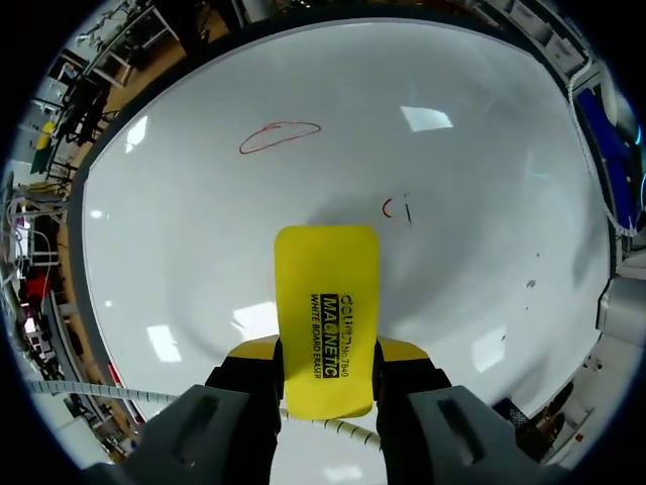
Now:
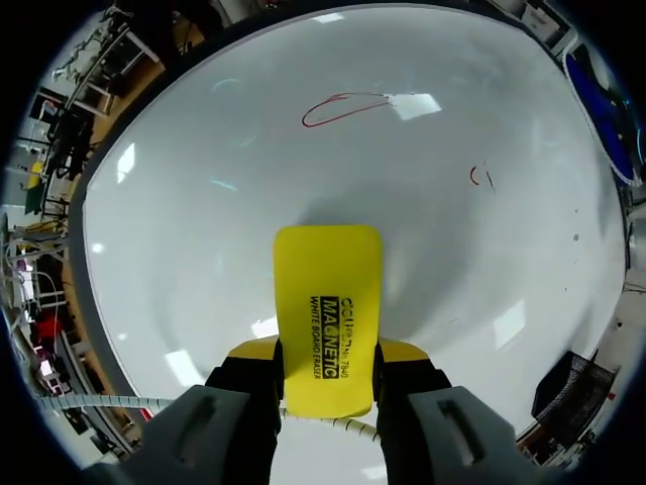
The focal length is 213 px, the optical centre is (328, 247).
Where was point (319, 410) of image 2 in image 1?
moved
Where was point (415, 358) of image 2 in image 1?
on the gripper
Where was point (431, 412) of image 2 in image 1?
on the gripper
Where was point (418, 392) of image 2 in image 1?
on the gripper
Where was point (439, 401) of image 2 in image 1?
on the gripper
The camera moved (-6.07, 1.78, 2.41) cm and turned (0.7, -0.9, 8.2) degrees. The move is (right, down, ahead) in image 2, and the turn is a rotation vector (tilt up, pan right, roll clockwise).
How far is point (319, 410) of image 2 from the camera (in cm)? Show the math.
In image 1: it moved, so can't triangulate
Depth ~ 9.2 cm
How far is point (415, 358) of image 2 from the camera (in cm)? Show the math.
In image 1: it moves with the camera, so can't triangulate
Depth ~ 8.0 cm
